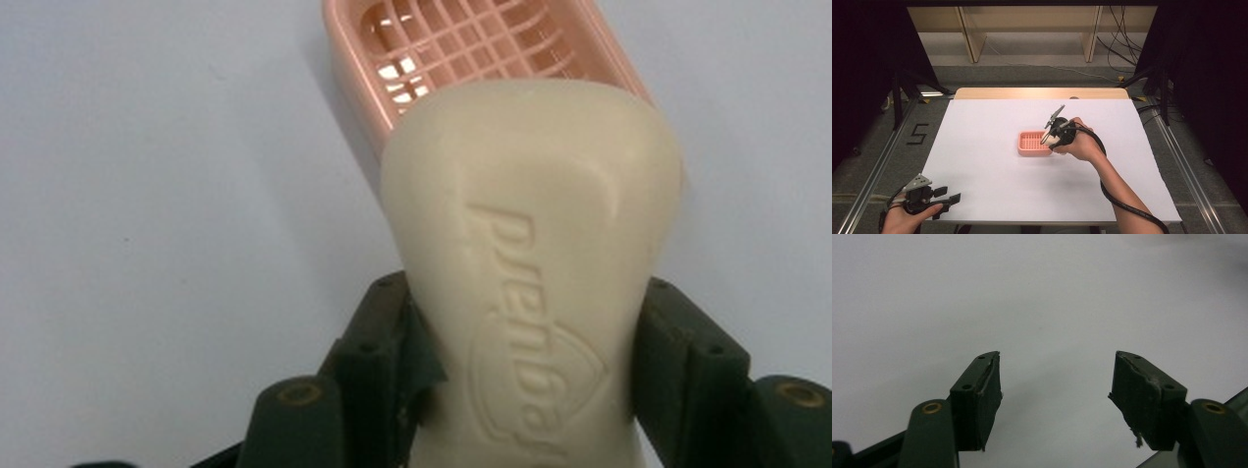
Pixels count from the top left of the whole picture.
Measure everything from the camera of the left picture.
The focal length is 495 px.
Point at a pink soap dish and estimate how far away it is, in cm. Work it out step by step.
Location: (491, 43)
Endpoints: (342, 78), (605, 27)
Size in the image = √((605 − 342)² + (78 − 27)²) = 268 px
Real size ≈ 9.3 cm
Depth = focal length × real size / size in the image = 495 × 9.3 / 268 = 17.2 cm
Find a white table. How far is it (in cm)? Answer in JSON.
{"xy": [127, 171], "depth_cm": 17.0}
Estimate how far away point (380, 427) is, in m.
0.072
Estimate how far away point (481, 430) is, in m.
0.082
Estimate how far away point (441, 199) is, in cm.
8.0
